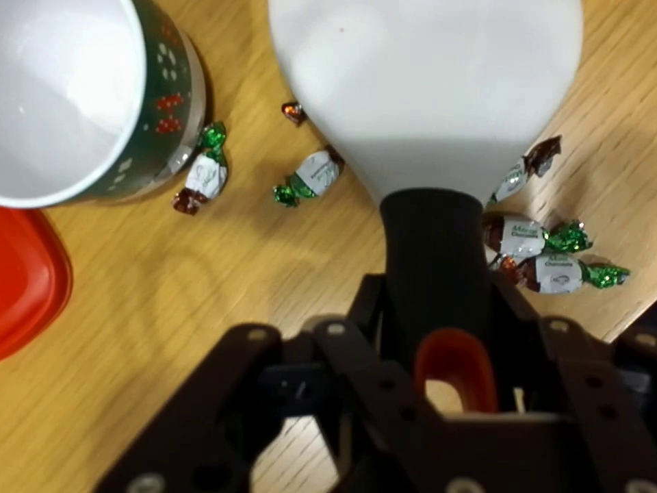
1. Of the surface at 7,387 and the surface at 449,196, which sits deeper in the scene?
surface at 7,387
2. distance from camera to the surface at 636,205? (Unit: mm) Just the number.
261
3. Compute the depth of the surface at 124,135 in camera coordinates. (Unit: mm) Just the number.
209
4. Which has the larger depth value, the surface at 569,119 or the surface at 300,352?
surface at 569,119
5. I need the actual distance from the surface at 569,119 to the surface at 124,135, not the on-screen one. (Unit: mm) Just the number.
220
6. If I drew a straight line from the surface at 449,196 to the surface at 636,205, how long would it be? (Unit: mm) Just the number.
155
